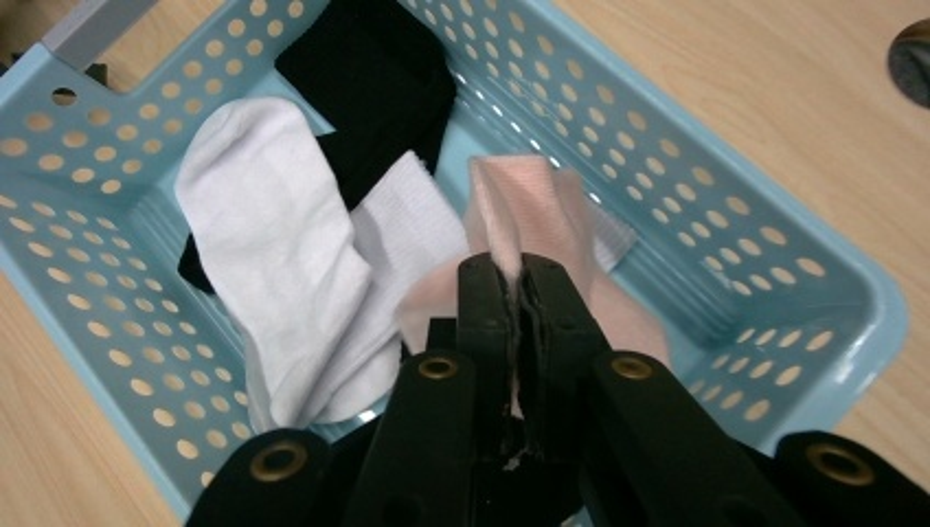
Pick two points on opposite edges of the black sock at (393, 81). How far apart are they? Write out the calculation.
Actual size: about 6.8 cm
Endpoints: (325, 116), (441, 57)
Size in the image = sqrt((441 - 325)^2 + (116 - 57)^2) = 130 px
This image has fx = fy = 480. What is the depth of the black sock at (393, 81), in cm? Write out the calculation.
Distance from the camera = focal length * actual size / size in the image = 480 * 6.8 / 130 = 25.1 cm
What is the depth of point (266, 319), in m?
0.23
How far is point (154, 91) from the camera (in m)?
0.23
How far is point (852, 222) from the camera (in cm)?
22.1
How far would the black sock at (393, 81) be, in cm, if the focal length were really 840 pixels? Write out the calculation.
Distance from the camera = focal length * actual size / size in the image = 840 * 6.8 / 130 = 43.9 cm
